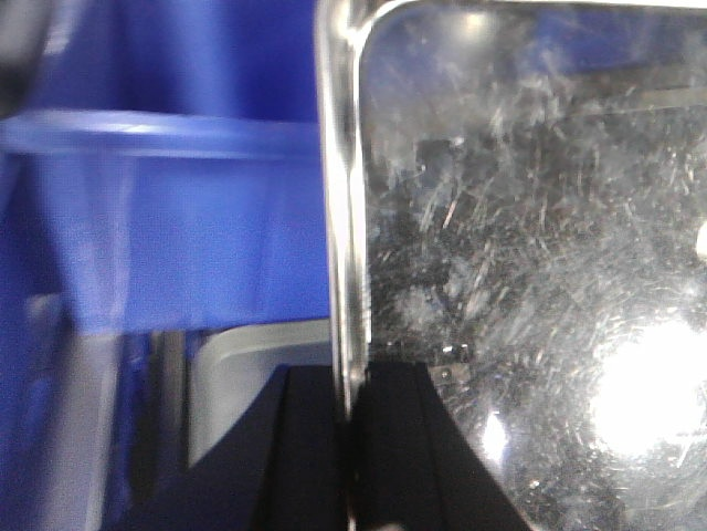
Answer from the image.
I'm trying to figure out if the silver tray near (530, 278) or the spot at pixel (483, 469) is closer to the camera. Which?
the spot at pixel (483, 469)
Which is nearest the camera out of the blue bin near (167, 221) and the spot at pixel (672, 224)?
the spot at pixel (672, 224)
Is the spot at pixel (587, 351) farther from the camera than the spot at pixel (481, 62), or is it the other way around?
the spot at pixel (587, 351)
